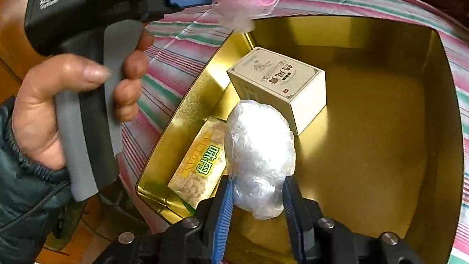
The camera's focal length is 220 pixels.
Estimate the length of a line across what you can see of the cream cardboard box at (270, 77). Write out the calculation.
True size: about 10.5 cm
Edges: (242, 58), (320, 110)
Apparent size = sqrt((320 - 242)^2 + (110 - 58)^2) = 94 px
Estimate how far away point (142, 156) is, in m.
0.293
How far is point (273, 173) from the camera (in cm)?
11.0
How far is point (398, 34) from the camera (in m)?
0.206
